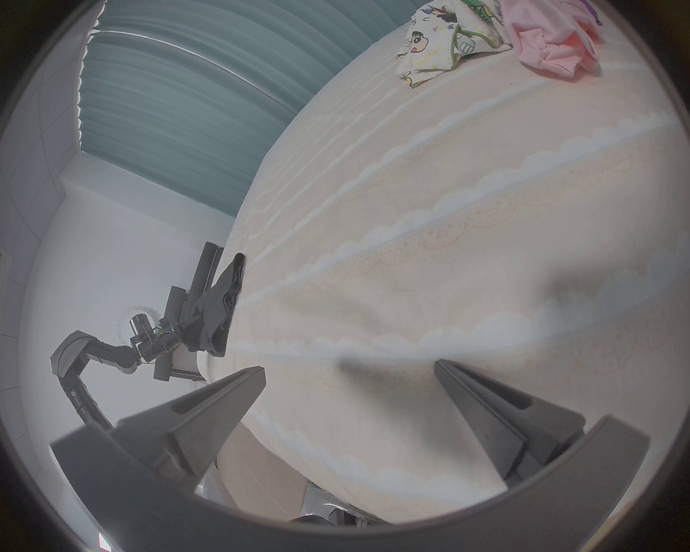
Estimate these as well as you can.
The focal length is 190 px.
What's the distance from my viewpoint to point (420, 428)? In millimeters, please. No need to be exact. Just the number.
67
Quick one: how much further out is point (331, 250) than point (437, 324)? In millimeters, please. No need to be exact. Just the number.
80
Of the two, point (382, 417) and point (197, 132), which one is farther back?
point (197, 132)
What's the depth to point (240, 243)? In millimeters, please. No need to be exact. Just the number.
509
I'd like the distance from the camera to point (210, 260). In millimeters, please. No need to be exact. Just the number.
1945
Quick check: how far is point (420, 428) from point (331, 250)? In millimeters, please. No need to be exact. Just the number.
139
